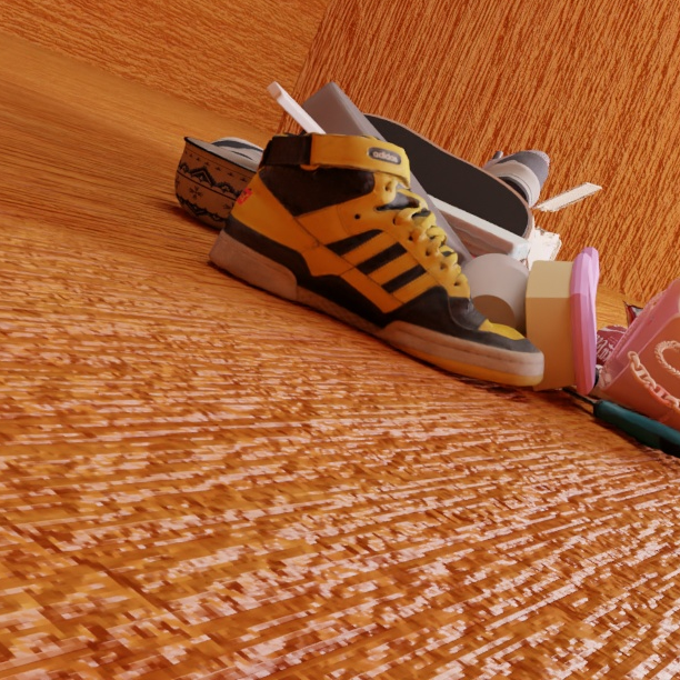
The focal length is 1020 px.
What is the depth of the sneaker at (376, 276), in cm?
68.3
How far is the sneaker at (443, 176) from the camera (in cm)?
112.9
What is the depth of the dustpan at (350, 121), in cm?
80.5
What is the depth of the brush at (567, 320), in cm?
80.3
